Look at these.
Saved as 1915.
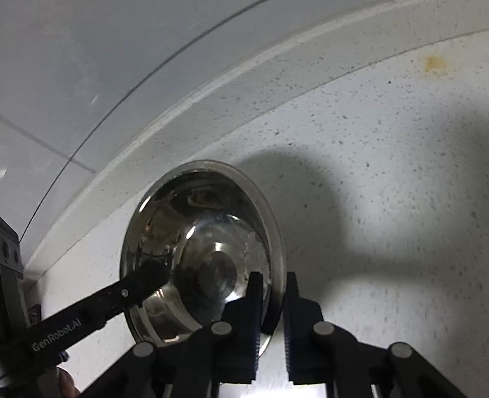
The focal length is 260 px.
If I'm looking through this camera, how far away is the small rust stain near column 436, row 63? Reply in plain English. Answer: Looks like 0.146 m.
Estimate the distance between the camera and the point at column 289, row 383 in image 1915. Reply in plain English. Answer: That's 0.125 m.
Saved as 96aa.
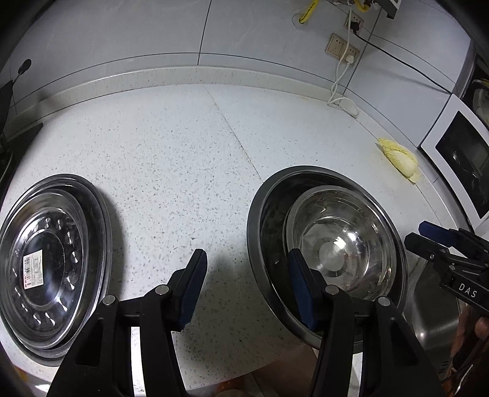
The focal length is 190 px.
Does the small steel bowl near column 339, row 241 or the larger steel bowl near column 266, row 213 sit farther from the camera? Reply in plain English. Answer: The small steel bowl lies farther out.
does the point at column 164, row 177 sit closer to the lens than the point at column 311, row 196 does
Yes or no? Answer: No.
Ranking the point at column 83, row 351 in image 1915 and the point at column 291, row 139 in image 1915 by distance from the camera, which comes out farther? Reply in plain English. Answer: The point at column 83, row 351 in image 1915, I'd say.
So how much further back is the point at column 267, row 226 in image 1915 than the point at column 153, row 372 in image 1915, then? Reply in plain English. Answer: Roughly 0.060 m.
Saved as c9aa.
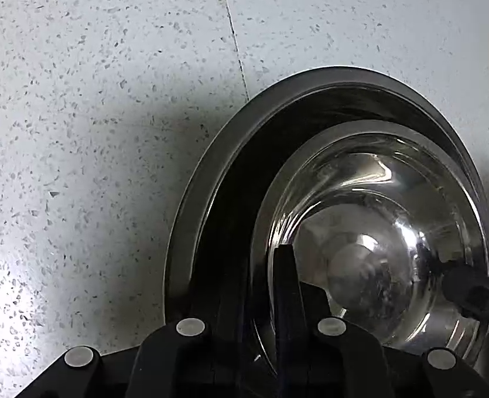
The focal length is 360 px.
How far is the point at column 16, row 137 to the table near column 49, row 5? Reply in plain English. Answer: Approximately 0.069 m.
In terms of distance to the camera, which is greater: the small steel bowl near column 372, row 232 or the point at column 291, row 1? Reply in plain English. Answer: The point at column 291, row 1 sits farther back.
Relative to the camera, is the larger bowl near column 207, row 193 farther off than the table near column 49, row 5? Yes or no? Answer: No.
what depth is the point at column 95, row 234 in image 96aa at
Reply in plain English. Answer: The depth is 0.124 m.
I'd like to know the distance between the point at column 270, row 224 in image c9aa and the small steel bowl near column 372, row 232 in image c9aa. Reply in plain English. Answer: Around 0.076 m.
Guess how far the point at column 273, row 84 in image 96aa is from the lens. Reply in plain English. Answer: 0.489 m, roughly.
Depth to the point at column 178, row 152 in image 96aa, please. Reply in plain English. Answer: The point at column 178, row 152 in image 96aa sits about 0.233 m away.
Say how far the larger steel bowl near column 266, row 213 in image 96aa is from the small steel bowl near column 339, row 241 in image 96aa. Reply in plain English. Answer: Approximately 0.101 m.
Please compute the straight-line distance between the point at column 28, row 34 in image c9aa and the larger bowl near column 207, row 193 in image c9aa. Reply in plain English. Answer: ~0.119 m
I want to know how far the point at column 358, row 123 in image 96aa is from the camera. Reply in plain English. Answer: The camera is 0.557 m from the point at column 358, row 123 in image 96aa.
